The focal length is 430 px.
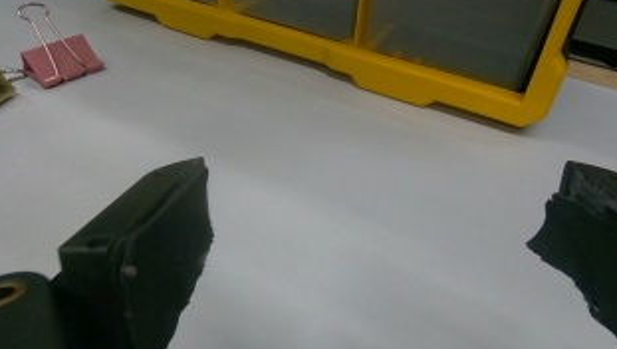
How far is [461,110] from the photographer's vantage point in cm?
29.8

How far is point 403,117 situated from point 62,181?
20.2 centimetres

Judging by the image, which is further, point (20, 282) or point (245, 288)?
point (245, 288)

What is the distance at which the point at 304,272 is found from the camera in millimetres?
189

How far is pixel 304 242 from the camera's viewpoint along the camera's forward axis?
0.201 meters

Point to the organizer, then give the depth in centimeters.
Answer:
(433, 82), 28.2 centimeters

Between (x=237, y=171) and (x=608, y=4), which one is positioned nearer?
(x=237, y=171)

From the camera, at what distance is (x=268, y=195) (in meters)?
0.224

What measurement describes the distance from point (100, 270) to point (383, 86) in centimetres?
26.2

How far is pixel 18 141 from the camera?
0.819 ft

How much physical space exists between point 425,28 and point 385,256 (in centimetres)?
16.3

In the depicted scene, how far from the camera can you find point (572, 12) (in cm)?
22.3

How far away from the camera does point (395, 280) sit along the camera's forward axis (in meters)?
0.187

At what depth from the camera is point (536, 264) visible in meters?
0.195

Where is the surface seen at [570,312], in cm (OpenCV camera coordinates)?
(11.1, 5.8, 17.6)

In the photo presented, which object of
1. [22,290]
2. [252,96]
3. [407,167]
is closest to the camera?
[22,290]

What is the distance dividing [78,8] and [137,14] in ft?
0.179

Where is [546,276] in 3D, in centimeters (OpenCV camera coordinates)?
(10.8, 4.6, 19.0)
